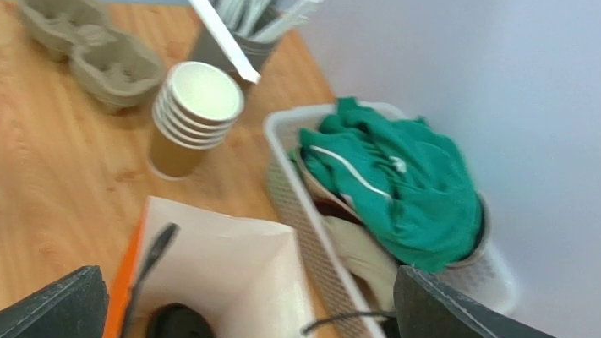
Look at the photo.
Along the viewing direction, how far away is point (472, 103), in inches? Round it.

31 in

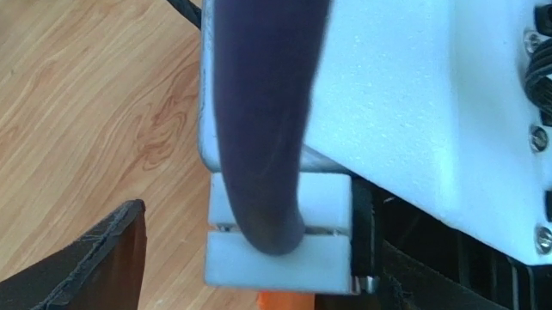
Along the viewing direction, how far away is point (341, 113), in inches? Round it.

4 in

